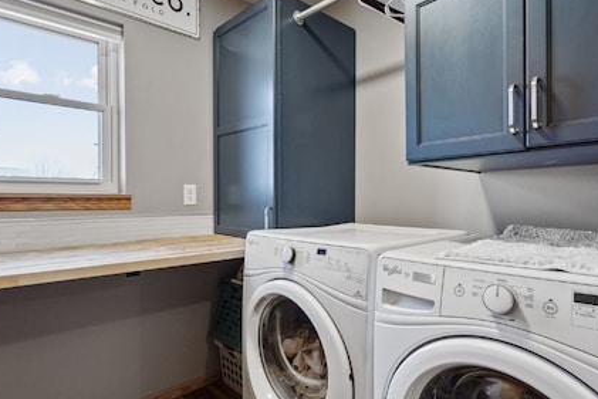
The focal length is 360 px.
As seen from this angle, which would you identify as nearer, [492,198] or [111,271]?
[111,271]

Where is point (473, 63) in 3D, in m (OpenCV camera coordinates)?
(0.58, -0.45, 1.14)

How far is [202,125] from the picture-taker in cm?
218

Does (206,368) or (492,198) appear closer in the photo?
(492,198)

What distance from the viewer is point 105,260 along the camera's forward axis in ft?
4.41

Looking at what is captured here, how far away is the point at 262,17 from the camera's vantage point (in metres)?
1.89

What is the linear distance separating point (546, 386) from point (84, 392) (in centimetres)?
196

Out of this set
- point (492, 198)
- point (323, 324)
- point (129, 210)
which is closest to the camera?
point (323, 324)

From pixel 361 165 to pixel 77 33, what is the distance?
164cm

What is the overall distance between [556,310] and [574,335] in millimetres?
51

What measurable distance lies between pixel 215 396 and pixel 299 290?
1.24 meters

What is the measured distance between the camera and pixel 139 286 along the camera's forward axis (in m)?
1.93

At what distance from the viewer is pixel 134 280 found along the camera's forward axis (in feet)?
6.27

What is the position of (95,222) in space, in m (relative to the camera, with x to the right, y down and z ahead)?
(-0.99, 0.11, 1.81)

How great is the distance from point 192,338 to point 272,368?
0.86 meters

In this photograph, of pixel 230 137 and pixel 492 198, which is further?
pixel 230 137

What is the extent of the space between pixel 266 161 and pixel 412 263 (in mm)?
1093

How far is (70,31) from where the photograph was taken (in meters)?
1.85

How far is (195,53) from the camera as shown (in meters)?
2.15

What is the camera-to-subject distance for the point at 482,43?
111cm

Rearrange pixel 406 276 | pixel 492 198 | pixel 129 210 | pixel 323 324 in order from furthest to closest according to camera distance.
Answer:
pixel 129 210 → pixel 492 198 → pixel 323 324 → pixel 406 276

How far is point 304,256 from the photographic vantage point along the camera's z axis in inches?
48.2

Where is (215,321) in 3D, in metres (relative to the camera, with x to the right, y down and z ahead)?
(-0.50, 0.74, 2.18)
